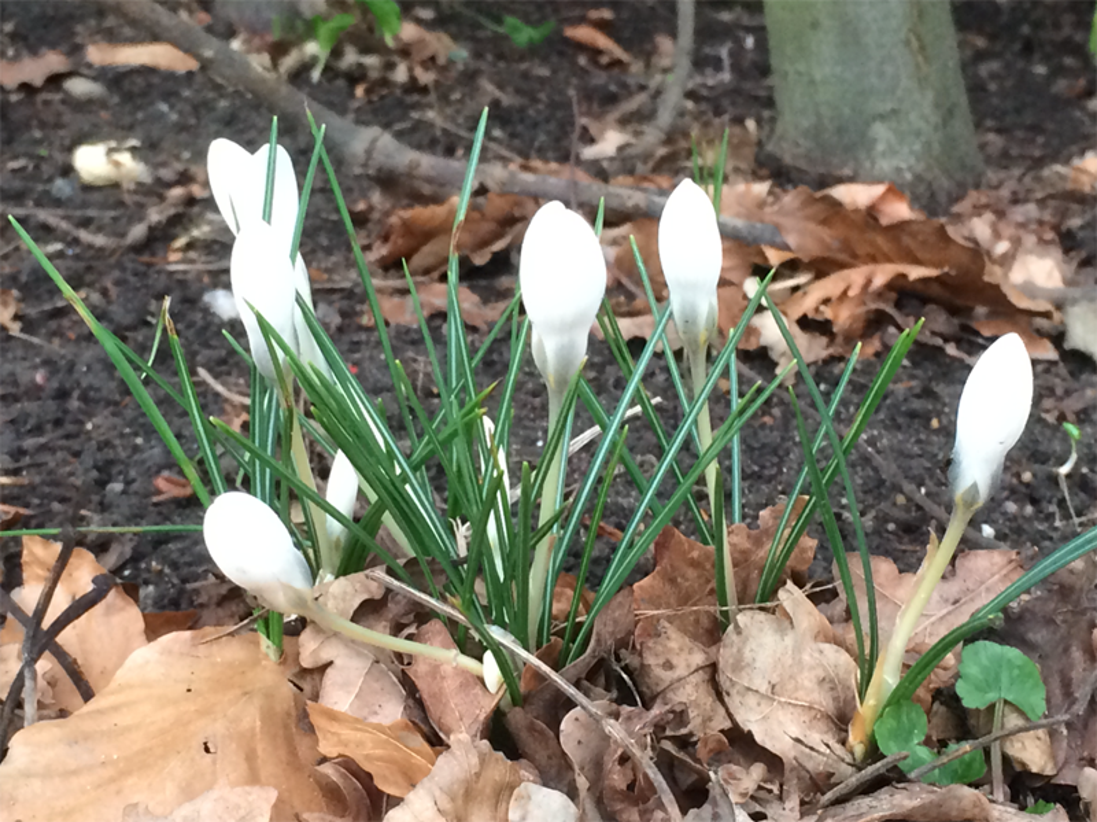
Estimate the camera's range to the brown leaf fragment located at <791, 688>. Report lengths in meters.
0.297 meters or so.

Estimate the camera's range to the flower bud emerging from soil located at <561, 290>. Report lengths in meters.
0.259 meters or so.

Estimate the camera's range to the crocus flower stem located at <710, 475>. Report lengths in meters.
0.299 meters or so.

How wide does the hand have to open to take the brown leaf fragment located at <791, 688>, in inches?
Around 1.2 inches across.

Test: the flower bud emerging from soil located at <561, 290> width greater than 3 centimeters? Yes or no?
no

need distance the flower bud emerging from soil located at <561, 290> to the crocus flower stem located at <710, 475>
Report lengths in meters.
0.066 meters

